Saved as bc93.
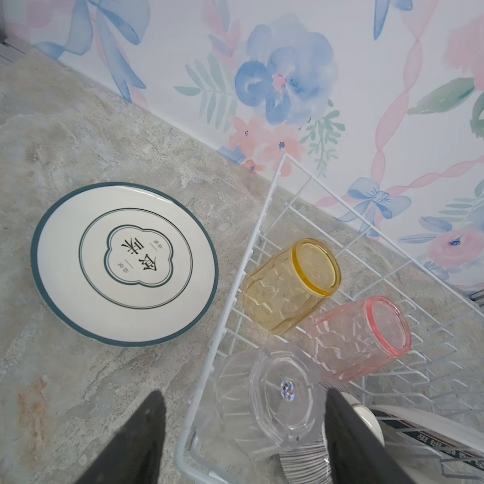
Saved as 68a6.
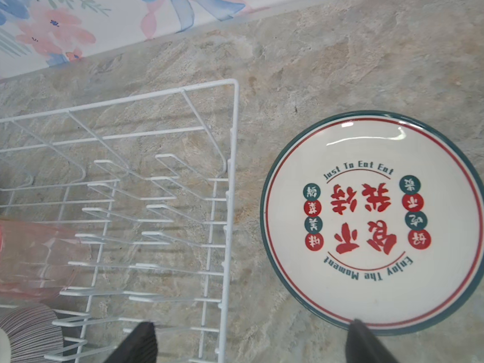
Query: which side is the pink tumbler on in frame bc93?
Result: right
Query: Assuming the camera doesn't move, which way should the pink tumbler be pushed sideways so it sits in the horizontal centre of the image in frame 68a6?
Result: right
